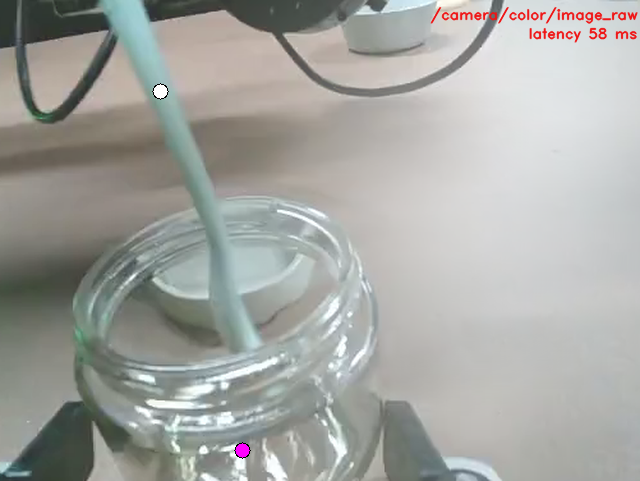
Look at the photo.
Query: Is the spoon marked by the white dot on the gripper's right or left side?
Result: left
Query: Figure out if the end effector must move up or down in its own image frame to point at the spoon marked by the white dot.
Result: up
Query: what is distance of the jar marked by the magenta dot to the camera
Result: 117mm
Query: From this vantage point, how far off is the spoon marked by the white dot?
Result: 125mm
